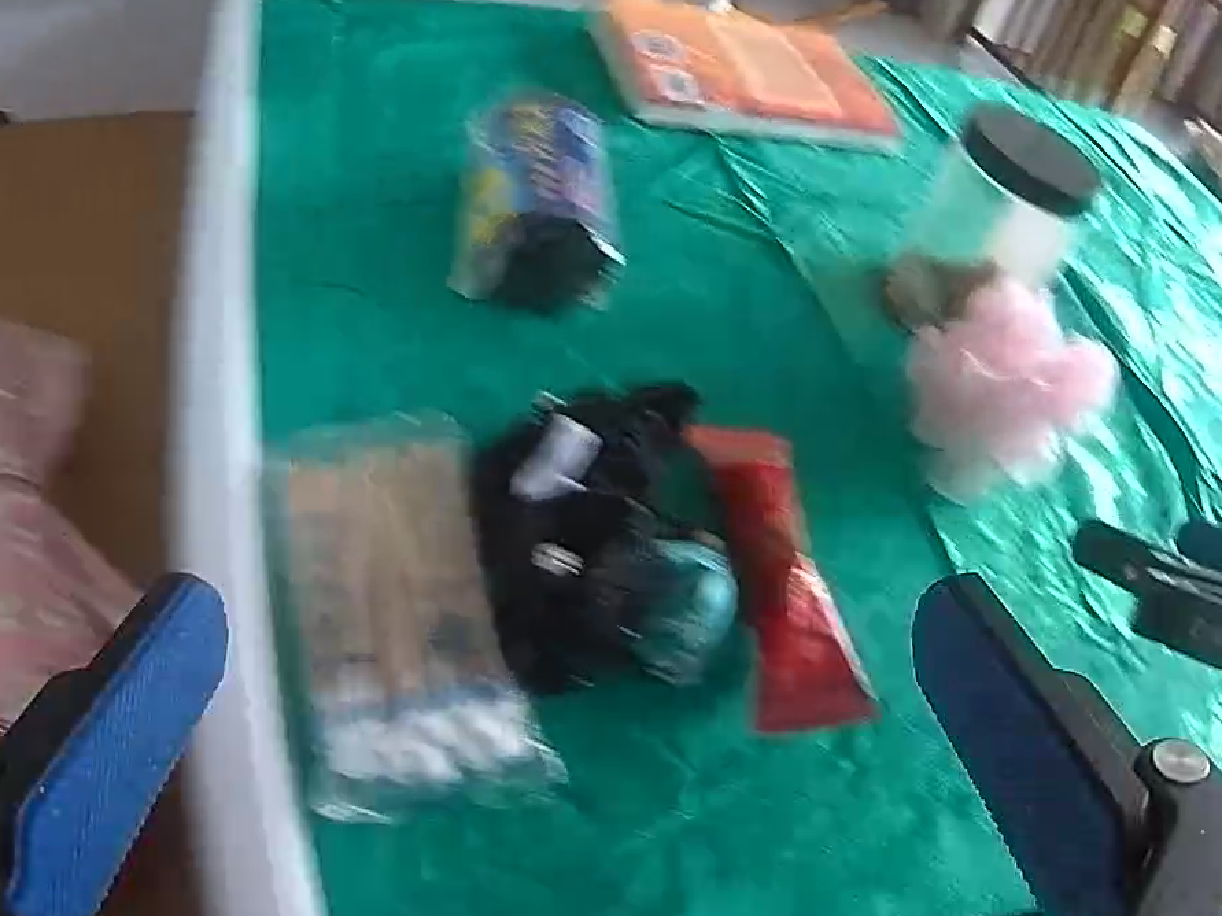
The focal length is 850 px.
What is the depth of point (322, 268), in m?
0.369
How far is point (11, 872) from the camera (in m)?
0.052
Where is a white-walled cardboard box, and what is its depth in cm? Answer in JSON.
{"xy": [218, 276], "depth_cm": 21.3}
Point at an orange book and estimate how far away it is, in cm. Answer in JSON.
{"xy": [745, 71], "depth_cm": 56.0}
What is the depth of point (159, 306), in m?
0.331
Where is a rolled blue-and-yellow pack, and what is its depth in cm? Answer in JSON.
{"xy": [534, 209], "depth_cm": 34.4}
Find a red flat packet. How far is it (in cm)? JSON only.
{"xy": [793, 599], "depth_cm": 26.3}
